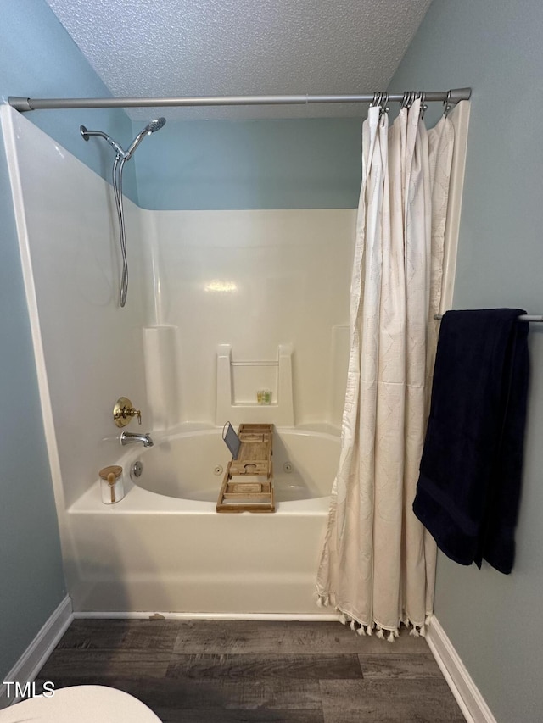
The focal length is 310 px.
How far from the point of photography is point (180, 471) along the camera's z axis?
1.90 m

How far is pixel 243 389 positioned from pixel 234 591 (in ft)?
3.69

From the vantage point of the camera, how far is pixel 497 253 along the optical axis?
848 millimetres

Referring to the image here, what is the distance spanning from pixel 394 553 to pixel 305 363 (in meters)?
1.21

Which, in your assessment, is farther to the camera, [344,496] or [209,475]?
[209,475]

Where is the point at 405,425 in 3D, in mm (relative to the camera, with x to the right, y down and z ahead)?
(467, 225, 1074)

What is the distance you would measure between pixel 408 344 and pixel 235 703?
50.7 inches

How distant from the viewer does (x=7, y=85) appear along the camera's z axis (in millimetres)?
985

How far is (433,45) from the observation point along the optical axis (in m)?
1.14

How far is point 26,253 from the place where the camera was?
1.04 metres

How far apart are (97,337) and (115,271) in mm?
407

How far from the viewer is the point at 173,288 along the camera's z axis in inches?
80.0

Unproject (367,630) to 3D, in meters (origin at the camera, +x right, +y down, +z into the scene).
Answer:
(0.37, 1.04, 1.19)

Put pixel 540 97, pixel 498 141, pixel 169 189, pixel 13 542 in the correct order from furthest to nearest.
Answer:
pixel 169 189
pixel 13 542
pixel 498 141
pixel 540 97

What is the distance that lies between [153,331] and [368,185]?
1470 millimetres

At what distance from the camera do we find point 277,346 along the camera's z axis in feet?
6.79

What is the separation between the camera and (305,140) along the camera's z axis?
190 centimetres

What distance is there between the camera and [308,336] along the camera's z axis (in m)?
2.06

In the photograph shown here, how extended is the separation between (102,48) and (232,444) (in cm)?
191

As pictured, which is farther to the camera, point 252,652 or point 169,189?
point 169,189

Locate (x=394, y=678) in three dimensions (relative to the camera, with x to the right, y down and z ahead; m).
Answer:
(0.42, 1.08, 1.05)

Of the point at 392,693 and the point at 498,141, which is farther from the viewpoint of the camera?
the point at 392,693

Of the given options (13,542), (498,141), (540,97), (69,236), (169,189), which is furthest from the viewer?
(169,189)
